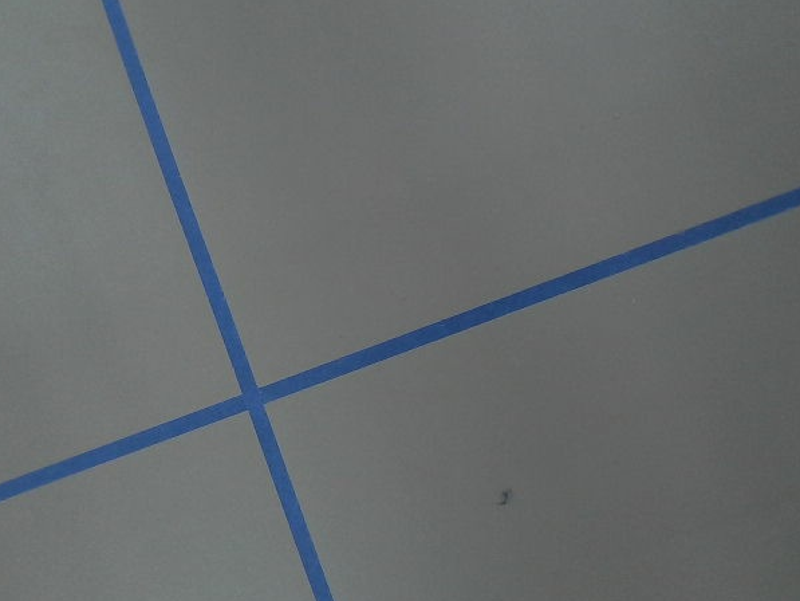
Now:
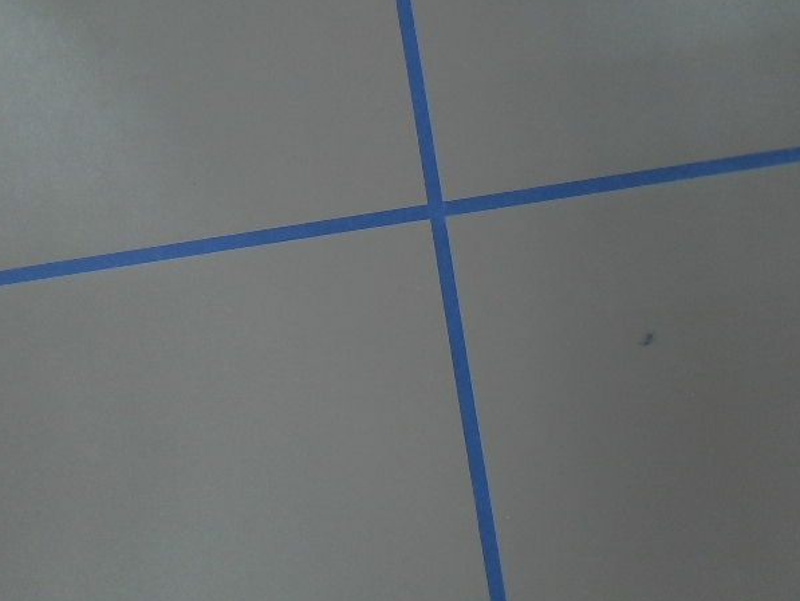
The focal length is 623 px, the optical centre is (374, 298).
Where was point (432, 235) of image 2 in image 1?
[253, 427]
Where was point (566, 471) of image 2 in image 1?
out of view
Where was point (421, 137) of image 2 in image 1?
[220, 322]
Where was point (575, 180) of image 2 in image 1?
[395, 337]
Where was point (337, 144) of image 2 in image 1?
[132, 347]
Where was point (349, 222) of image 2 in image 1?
[162, 430]
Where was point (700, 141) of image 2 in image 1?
[521, 267]
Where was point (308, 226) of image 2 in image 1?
[121, 442]
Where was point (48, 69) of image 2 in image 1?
out of view
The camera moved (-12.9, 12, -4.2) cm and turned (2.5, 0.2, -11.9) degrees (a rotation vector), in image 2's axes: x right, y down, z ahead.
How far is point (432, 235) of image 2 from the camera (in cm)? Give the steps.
Match in image 1: (253, 427)
Lens distortion: small
With the camera's turn undone = (253, 427) rotated by (-2.5, -0.2, 11.9) degrees = (223, 427)
Parallax in x = 223 - 432 = -209 px
Pixels from centre = 223 - 374 = -151 px
Depth = (focal length * move right - pixels from centre * move ahead) / parallax = (623 * (-12.9) - (-151) * (-4.2)) / (-209) = (-8036.7 - 634.2) / (-209) = -8670.9 / (-209) = 41.5 cm
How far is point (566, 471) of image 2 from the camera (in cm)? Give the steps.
Match in image 1: out of view, so can't triangulate
Depth ~ 40.3 cm
